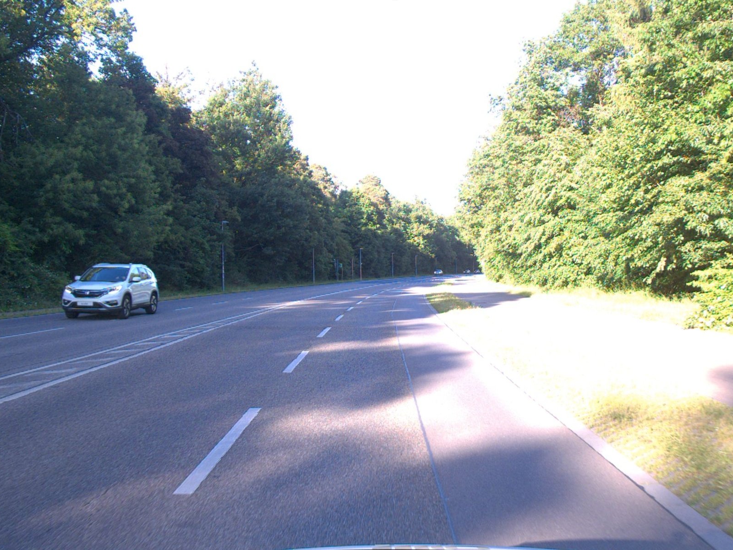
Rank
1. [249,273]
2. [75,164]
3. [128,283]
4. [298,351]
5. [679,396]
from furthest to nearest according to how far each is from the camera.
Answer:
[249,273]
[75,164]
[128,283]
[298,351]
[679,396]

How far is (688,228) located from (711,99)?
405 centimetres

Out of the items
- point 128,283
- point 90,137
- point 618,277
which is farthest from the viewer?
point 90,137

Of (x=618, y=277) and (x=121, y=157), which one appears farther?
(x=121, y=157)

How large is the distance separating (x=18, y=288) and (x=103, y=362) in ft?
73.5

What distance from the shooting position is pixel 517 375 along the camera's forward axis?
1103cm

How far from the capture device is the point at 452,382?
10159mm

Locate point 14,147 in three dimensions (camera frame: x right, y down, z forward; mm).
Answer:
(-18871, -6517, 40357)

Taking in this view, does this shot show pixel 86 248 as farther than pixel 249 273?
No

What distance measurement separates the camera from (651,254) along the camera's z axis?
2330cm

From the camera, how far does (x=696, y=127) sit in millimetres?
17764

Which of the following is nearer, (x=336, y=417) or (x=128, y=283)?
(x=336, y=417)

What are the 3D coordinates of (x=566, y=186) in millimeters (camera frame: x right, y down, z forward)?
(10885, -4593, 40000)

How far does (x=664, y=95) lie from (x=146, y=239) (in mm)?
27972

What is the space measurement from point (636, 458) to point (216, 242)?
52227mm

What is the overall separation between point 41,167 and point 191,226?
20.3 meters

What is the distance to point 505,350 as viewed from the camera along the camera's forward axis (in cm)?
1411

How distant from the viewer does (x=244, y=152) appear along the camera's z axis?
71.6 meters

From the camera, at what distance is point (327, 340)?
16.0m

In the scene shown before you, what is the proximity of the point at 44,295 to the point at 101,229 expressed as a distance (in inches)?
248

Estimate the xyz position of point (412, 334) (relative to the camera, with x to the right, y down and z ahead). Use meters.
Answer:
(1.08, 1.35, 17.50)

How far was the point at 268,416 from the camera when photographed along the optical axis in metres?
7.71

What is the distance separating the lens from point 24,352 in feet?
45.4
